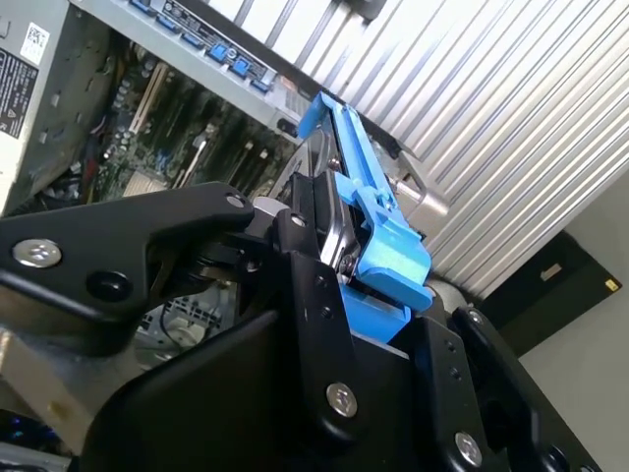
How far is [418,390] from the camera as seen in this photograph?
0.09 metres

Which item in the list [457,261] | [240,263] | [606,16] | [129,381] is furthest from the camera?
[457,261]

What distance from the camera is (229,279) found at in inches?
4.34

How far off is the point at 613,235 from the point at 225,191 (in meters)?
1.53

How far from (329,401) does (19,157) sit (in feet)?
1.18

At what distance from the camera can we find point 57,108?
330mm

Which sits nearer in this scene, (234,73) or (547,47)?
(234,73)

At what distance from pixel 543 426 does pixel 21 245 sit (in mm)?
114

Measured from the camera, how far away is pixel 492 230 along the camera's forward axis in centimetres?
57.7

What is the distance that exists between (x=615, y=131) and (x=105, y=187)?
0.67m

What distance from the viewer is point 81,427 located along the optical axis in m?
0.06

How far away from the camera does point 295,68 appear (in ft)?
1.42

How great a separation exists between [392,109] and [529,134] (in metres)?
0.19

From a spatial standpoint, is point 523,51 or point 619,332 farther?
point 619,332

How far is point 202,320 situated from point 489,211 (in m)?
0.45

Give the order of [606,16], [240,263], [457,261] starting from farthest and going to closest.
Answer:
[457,261] > [606,16] > [240,263]

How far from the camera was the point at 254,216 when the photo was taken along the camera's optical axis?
111 millimetres

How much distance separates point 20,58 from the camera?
280 millimetres

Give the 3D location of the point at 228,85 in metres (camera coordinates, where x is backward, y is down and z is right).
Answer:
(-0.295, -0.113, -0.064)

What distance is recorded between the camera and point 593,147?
51.6 centimetres

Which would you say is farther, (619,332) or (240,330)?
(619,332)

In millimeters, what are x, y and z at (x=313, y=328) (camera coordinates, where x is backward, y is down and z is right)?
(-77, 19, 0)

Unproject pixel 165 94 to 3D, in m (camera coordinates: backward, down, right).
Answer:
(-0.432, -0.155, -0.164)
